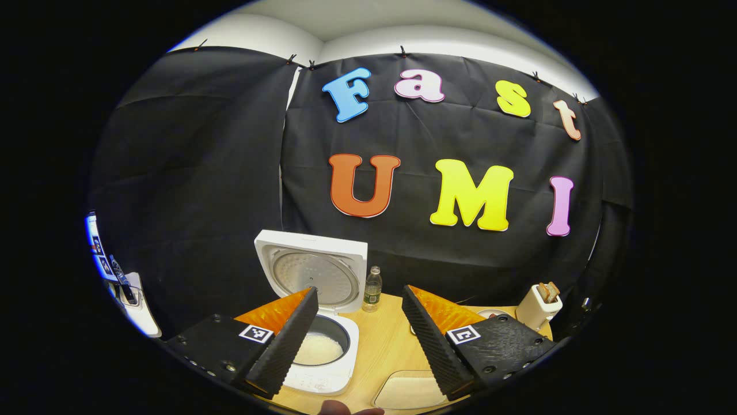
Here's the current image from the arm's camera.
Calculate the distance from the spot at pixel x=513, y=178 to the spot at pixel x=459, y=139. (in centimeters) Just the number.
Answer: 28.7
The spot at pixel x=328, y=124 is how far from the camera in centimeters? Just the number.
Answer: 75.2
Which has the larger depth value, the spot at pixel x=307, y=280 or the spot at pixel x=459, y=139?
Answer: spot at pixel x=459, y=139
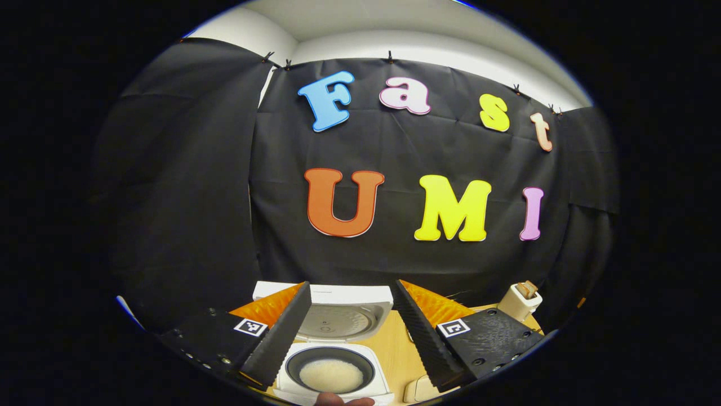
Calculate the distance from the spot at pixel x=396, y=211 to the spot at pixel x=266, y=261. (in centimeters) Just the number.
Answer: 63.5
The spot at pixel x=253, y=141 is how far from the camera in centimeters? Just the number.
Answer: 65.7
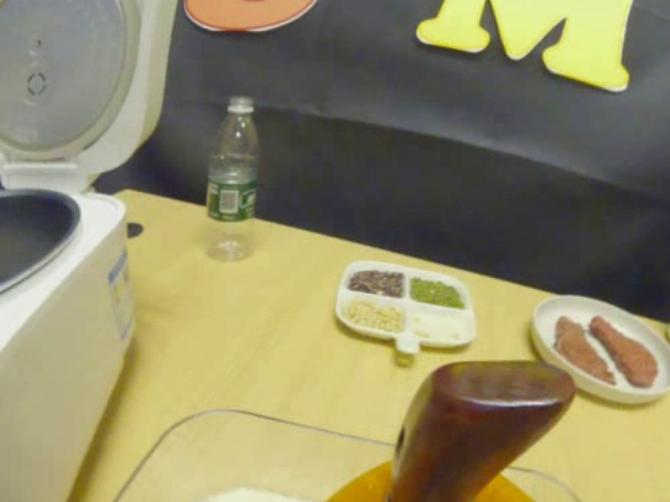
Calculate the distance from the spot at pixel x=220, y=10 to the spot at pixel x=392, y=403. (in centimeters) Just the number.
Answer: 77.6
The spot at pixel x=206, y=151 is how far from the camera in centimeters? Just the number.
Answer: 76.6
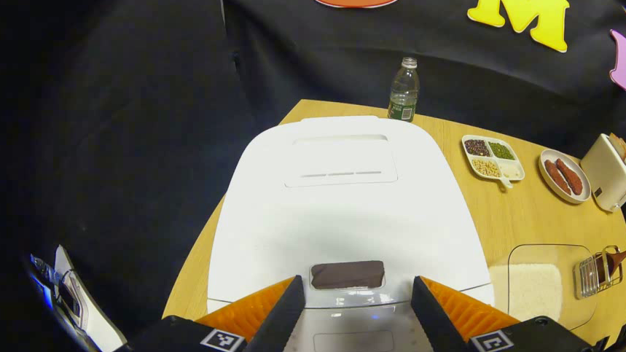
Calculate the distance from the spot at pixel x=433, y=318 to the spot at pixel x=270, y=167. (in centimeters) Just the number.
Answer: 21.3
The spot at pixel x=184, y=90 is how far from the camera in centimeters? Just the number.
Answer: 55.3
